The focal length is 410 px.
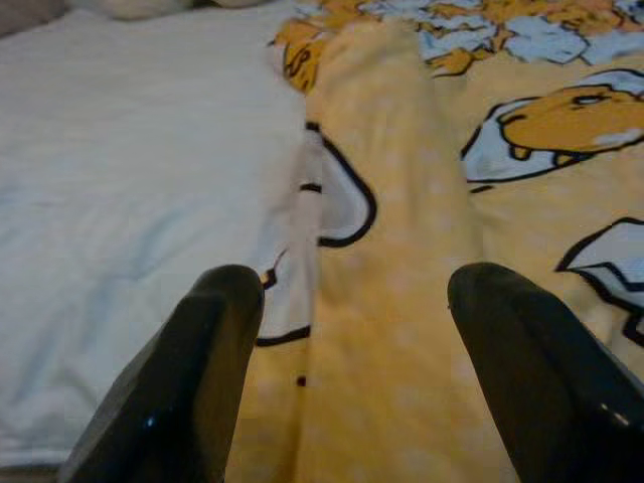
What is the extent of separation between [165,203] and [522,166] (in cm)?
28.8

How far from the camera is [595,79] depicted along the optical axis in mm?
416

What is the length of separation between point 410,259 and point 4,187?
0.399 metres

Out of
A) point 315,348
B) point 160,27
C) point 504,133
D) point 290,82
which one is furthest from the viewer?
point 160,27

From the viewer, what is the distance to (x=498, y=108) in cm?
39.4

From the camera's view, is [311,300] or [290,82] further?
[290,82]

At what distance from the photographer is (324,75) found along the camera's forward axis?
28.7 centimetres

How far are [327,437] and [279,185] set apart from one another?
0.688 feet

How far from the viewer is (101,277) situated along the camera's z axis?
0.292 metres

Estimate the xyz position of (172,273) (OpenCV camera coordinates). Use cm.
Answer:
(-10.9, 2.2, 28.9)

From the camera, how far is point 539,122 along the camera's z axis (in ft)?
1.189

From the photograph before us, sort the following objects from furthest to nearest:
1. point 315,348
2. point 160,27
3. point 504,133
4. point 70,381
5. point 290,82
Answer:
1. point 160,27
2. point 290,82
3. point 504,133
4. point 70,381
5. point 315,348

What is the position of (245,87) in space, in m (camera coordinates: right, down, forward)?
(-0.110, -0.208, 0.549)

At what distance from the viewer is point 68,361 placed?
0.262m

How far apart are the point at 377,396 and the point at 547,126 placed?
293 mm

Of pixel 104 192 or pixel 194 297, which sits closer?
pixel 194 297

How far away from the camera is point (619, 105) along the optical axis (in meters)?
0.372

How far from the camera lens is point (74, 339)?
0.880 ft

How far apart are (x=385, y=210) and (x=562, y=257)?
109mm

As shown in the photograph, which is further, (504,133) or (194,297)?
(504,133)

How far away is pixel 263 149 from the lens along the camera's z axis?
40.0cm

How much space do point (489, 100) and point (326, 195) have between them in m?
0.264

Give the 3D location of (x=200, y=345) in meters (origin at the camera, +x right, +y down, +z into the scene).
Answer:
(-0.020, 0.016, 0.064)
